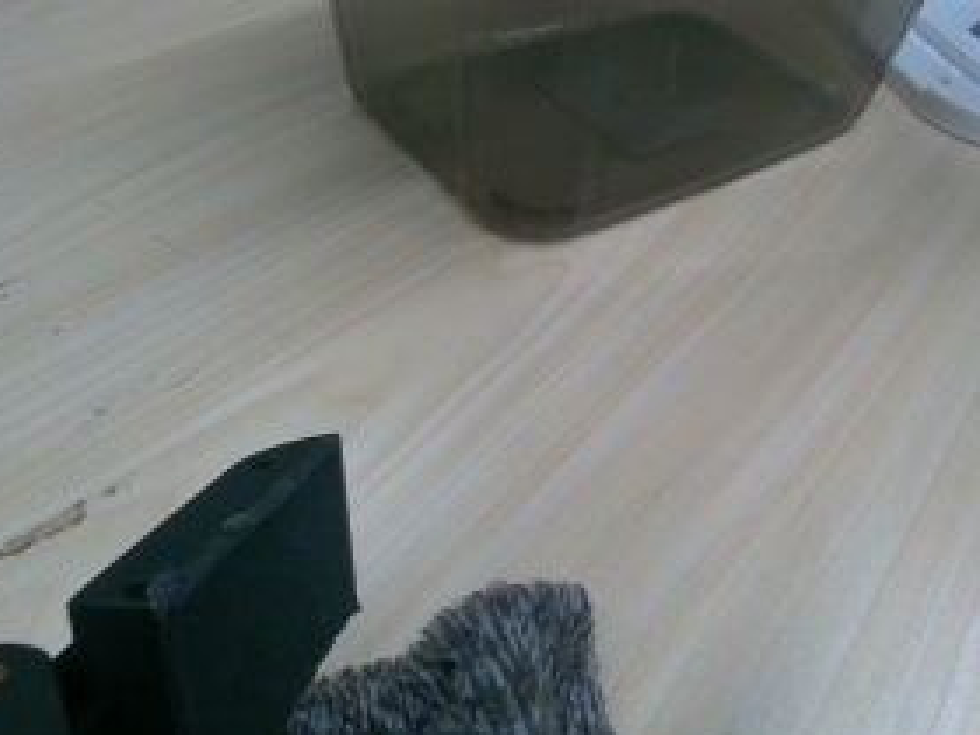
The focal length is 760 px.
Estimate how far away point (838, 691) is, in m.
0.17
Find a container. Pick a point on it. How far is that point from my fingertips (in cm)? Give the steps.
Where the fingertips would meet: at (670, 470), depth ≈ 11.4 cm
Container: at (575, 110), depth ≈ 21.6 cm
Ahead = object depth − fingertip depth = 21.6 − 11.4 = 10.2 cm
Right of the fingertips ≈ -1.8 cm
Down from the fingertips ≈ -9.6 cm
Distance = √(ahead² + right² + down²) = √(10.2² + (-1.8)² + (-9.6)²) = 14.1 cm
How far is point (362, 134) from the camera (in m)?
0.28
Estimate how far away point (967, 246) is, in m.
0.28
